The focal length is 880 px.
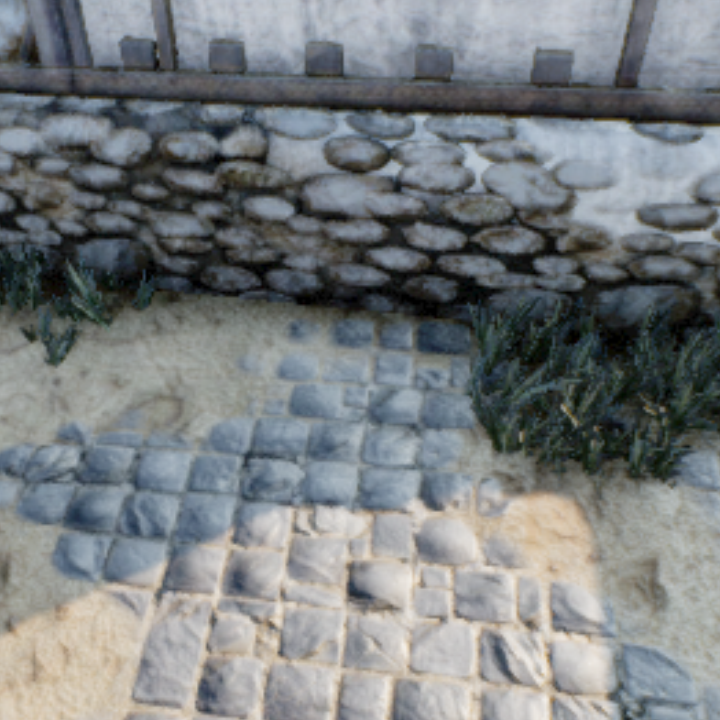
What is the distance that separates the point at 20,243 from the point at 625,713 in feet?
12.3

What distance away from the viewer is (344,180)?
4.20 metres

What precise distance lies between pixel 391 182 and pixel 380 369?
0.86 m

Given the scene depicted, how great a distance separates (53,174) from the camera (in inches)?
174

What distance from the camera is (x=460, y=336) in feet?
14.9

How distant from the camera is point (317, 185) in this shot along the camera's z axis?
424 cm

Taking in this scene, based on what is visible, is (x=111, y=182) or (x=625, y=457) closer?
(x=625, y=457)

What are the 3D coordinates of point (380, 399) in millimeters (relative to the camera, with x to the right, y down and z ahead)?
(71, 209, 4190)

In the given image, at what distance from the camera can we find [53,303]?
472 centimetres

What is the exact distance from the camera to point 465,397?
4.21m

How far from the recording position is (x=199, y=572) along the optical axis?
343 cm

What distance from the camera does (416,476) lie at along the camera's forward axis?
384cm

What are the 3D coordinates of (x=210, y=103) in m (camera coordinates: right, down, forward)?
(-0.73, -1.18, 4.22)

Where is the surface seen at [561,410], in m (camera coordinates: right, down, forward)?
(0.83, 0.24, 3.92)

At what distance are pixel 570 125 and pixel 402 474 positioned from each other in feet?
5.35

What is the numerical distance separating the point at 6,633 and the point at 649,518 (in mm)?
2617

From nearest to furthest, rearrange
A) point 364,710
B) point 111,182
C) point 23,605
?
point 364,710
point 23,605
point 111,182

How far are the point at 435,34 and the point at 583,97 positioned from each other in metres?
0.67

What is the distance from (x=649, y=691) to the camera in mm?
3129

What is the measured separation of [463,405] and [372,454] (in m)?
0.52

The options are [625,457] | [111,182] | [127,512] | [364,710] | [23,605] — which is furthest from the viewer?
[111,182]

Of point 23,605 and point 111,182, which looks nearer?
point 23,605
